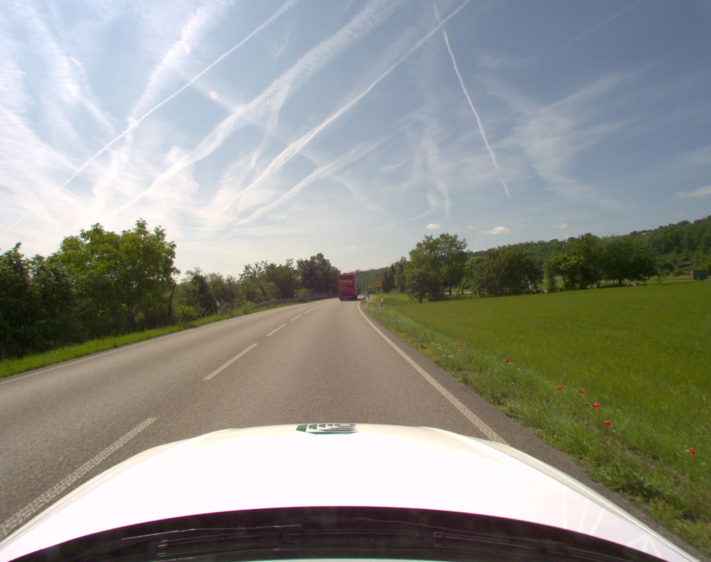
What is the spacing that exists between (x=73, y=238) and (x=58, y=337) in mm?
7732

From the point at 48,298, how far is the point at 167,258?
26.7 ft

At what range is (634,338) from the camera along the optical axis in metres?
15.0

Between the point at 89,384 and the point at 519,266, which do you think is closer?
the point at 89,384

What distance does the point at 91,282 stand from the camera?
47.8 ft

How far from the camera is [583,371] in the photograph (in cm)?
1098

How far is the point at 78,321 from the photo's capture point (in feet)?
43.7

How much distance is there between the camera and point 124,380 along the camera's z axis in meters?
5.96

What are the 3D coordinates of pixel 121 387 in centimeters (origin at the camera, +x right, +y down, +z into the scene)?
(-374, 167, 542)

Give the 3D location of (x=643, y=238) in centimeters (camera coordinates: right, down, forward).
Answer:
(4957, -720, 6897)

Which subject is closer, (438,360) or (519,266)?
(438,360)

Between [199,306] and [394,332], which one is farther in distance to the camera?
[199,306]

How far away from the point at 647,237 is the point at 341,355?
80379mm

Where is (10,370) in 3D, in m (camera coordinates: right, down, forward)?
(-6.94, 1.77, 6.62)

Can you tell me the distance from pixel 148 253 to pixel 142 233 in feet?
3.96

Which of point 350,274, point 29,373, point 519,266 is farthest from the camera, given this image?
point 519,266

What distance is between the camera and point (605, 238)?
2869 inches

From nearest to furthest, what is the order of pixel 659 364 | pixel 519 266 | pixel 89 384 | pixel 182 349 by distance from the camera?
pixel 89 384
pixel 182 349
pixel 659 364
pixel 519 266

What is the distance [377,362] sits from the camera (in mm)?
7383

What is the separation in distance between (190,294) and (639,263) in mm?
74863

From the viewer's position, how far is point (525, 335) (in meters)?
17.5

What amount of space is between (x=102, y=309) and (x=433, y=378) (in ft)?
49.3

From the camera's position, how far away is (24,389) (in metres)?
5.42
